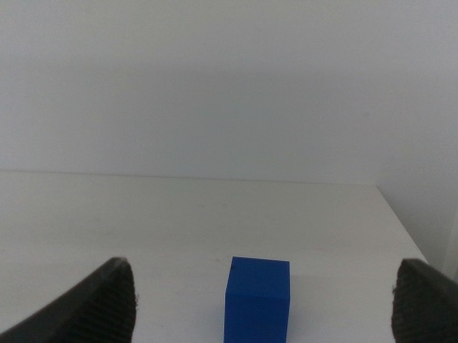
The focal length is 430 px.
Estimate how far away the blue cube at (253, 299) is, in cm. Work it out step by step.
Real size ≈ 4.8 cm
Edge pixels: (226, 299), (289, 301)
Size in the image = √((289 - 226)² + (301 - 299)²) = 63 px
Depth = focal length · real size / size in the image = 430 · 4.8 / 63 = 32.8 cm
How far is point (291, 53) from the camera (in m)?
0.59
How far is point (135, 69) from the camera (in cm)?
60.4
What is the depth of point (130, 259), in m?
0.46
